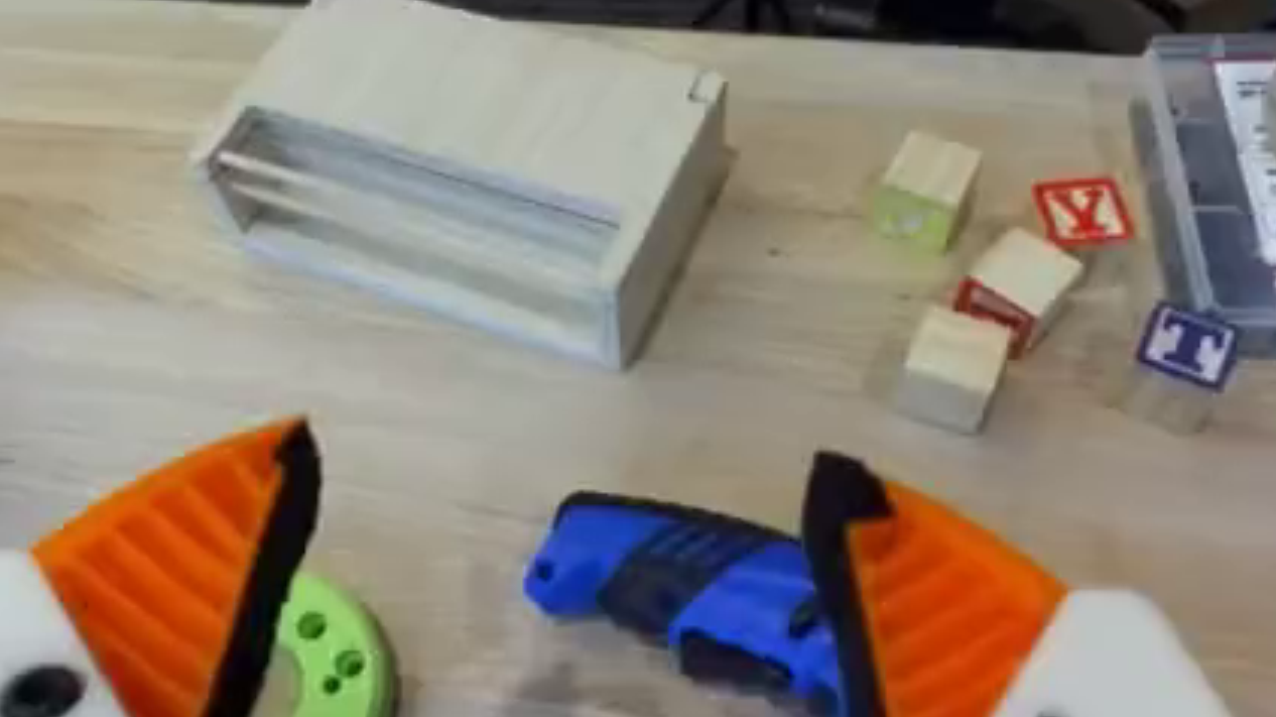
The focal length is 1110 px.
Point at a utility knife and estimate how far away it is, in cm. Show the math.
Pixel: (681, 594)
Edge pixels: (678, 663), (729, 515)
Apparent span = √((729 - 678)² + (663 - 515)²) = 157 px
True span ≈ 5.0 cm
Depth = focal length · true span / apparent span = 1110 · 5.0 / 157 = 35.4 cm
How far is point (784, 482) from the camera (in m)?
0.40
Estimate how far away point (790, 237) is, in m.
0.45
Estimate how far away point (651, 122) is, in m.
0.42
